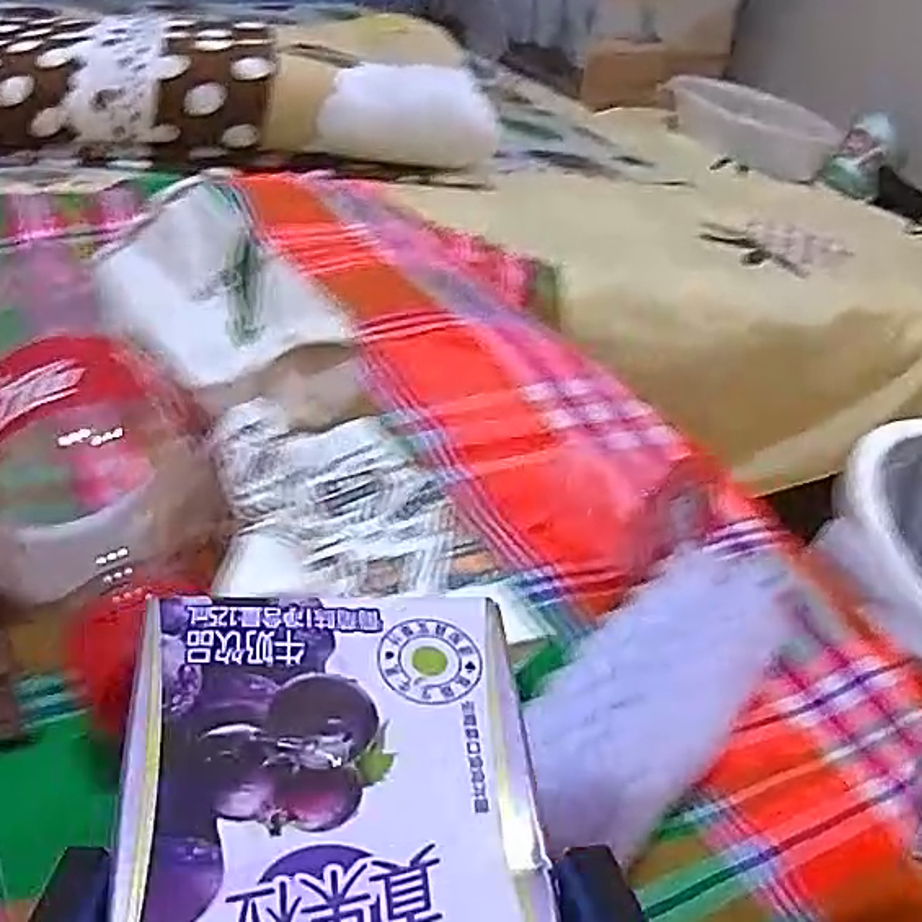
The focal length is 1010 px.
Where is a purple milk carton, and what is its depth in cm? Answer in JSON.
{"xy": [332, 909], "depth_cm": 10.7}
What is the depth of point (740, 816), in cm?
21.9
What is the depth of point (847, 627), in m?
0.279
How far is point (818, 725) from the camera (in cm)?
25.0
